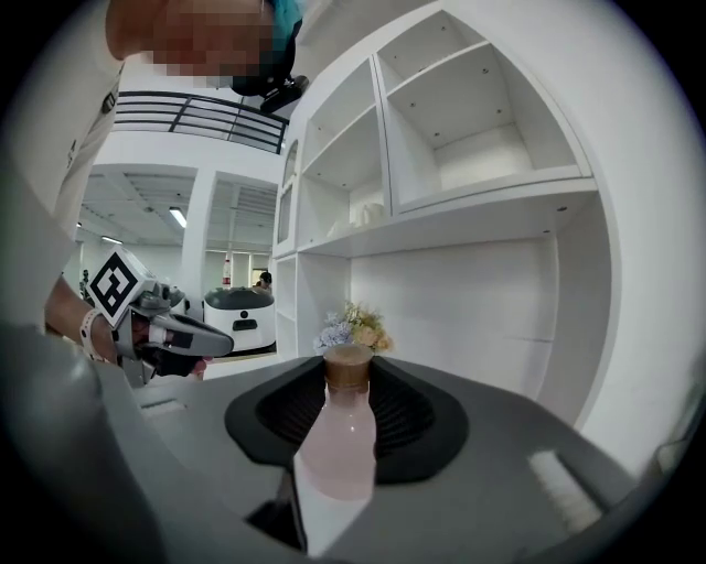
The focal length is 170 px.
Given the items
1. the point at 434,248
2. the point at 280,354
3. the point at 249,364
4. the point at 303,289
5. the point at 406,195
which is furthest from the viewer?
the point at 280,354

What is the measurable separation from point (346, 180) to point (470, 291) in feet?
1.986

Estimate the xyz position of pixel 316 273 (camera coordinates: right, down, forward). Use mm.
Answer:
(-136, -17, 624)

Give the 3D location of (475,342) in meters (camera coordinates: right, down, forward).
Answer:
(0.317, 0.164, 0.353)

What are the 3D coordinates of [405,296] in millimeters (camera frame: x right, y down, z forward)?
(174, 61, 523)

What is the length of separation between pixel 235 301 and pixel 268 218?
292.4 centimetres

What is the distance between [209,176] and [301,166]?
5.588 ft

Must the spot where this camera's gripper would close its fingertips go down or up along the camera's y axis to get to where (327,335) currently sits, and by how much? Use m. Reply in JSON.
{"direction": "down", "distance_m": 0.129}

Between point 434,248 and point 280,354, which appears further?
point 280,354

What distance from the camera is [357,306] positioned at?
0.636m

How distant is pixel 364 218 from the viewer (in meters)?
0.408

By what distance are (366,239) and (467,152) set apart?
38.8cm

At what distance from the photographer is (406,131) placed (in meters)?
0.301

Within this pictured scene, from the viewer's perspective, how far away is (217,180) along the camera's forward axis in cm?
154.0

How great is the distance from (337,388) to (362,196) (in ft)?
2.331

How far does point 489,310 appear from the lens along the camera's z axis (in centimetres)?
33.5

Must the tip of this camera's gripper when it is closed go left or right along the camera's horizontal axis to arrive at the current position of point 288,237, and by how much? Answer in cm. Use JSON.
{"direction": "left", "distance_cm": 23.7}

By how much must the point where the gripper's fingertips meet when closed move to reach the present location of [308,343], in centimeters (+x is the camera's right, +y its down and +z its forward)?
(-15.8, 19.5, 49.2)

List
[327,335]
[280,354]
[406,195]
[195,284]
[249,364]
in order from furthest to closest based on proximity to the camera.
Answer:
[195,284] → [280,354] → [249,364] → [327,335] → [406,195]

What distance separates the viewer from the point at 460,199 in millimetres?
184

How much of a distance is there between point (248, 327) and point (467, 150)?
55.46 inches

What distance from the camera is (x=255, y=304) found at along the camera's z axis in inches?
41.74

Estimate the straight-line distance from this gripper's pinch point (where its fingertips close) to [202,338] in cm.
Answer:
17.1

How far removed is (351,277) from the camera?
2.390ft

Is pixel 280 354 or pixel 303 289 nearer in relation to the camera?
pixel 303 289

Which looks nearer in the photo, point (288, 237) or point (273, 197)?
point (288, 237)

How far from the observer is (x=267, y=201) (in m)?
2.518
